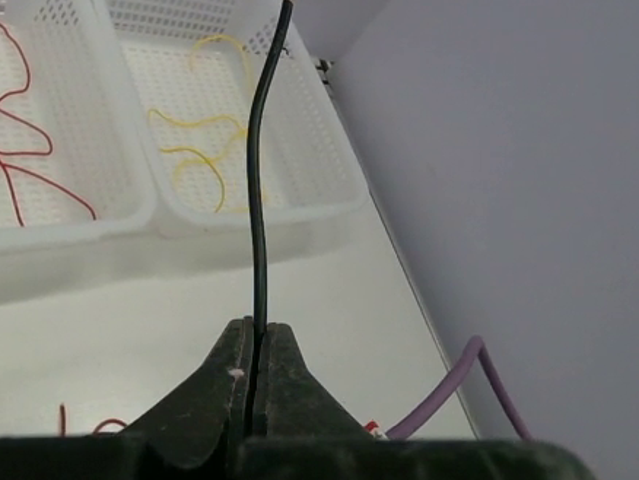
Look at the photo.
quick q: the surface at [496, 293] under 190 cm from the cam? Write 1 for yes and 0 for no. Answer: 1
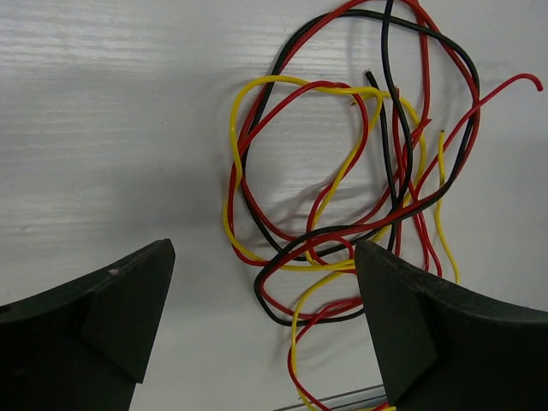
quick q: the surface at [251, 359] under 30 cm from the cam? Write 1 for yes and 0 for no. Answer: 1
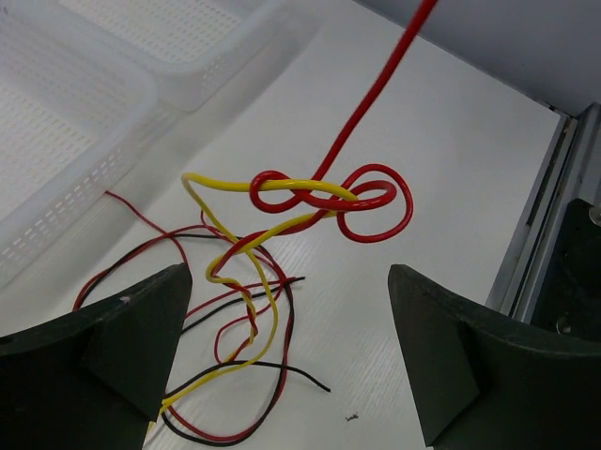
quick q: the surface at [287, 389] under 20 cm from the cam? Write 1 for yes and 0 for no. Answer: 0
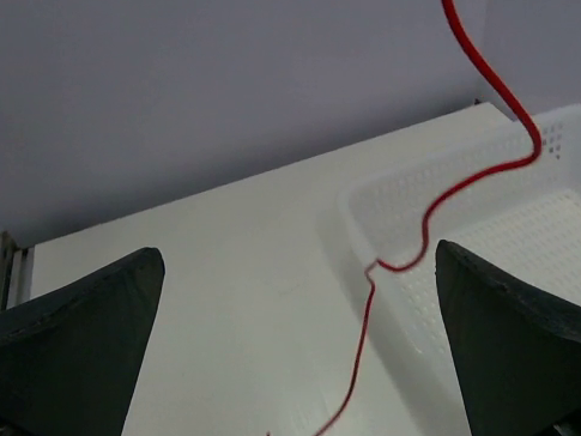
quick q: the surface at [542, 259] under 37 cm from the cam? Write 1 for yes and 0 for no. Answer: 0
